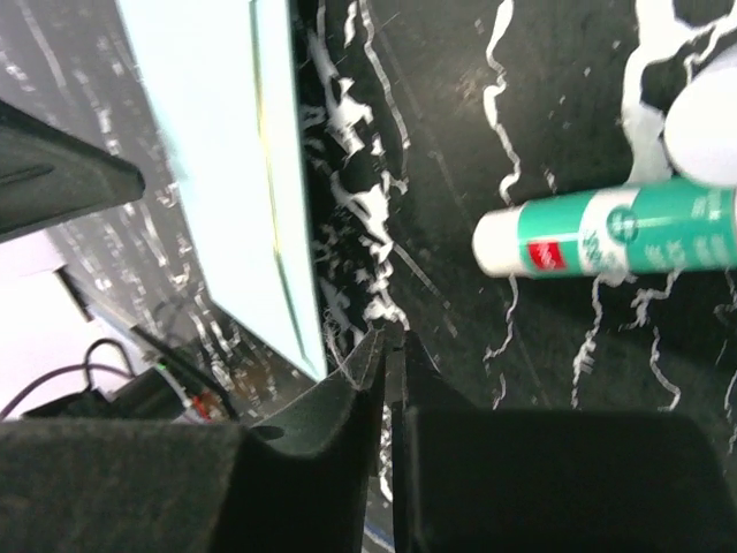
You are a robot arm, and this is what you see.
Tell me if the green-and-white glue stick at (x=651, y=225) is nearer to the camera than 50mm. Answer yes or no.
no
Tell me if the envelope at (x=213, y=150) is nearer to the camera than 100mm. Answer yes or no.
no
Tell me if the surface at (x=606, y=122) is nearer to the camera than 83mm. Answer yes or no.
no
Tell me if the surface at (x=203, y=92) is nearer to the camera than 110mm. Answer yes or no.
no
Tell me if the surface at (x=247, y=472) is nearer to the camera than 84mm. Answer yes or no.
yes
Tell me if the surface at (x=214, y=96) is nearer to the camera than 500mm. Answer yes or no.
yes
